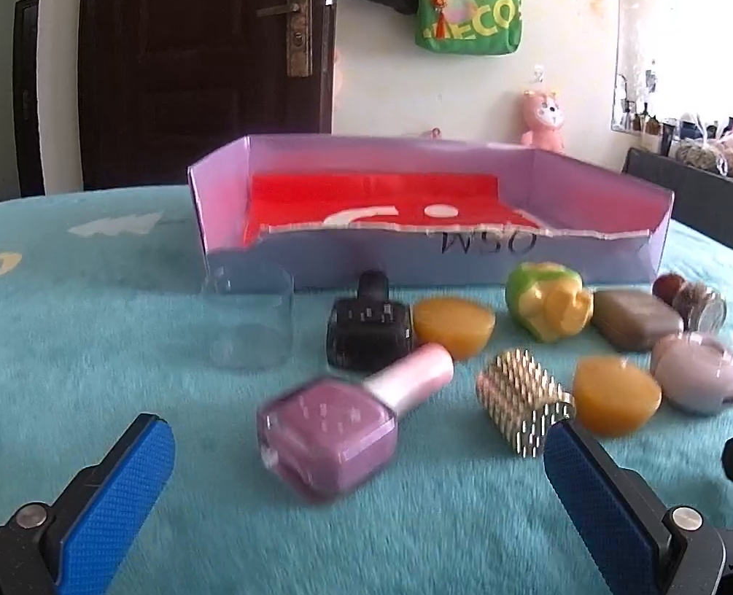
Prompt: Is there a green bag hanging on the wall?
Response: Yes, there is.

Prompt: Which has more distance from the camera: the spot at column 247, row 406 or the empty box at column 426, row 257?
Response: The empty box at column 426, row 257

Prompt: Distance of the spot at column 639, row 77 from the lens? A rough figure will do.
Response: 1322 mm

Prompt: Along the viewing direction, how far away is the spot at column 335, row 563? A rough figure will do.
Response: 102 mm

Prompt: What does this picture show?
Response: A gripper with blue pads faces a purple nail polish bottle, other small items and an open lavender box on a teal cloth surface, with a dark door behind.

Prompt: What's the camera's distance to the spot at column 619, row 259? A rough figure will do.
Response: 267 mm

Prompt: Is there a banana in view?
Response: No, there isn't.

